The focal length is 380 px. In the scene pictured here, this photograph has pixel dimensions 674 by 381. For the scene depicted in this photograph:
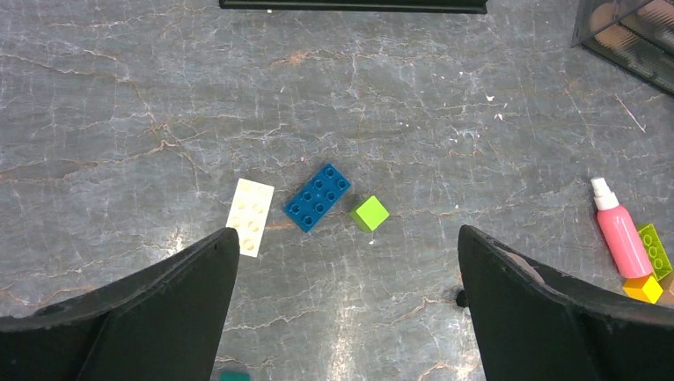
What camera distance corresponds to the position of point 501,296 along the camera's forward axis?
0.345 ft

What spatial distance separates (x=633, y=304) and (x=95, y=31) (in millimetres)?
414

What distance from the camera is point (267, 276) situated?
347 millimetres

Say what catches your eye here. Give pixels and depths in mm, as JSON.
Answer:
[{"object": "green cube", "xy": [370, 213], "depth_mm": 356}, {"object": "cream block", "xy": [251, 216], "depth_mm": 332}, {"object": "blue block", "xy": [317, 197], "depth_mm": 361}]

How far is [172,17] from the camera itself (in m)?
0.359

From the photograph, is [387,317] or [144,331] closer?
[144,331]

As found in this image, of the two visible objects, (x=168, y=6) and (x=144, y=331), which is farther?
(x=168, y=6)

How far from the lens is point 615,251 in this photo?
44.1 cm

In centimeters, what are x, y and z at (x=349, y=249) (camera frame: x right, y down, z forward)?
(1.3, 5.7, 37.0)

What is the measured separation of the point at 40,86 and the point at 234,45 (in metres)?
0.164

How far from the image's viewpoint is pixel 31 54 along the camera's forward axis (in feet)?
1.063

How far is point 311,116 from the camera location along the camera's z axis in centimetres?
38.0

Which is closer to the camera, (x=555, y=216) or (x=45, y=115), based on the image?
(x=45, y=115)

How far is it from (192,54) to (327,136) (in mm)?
148

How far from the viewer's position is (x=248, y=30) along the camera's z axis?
1.237ft

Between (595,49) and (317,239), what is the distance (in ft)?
1.479

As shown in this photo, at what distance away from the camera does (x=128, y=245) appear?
0.321m

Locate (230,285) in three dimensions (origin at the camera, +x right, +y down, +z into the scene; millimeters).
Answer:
(-39, 35, 142)
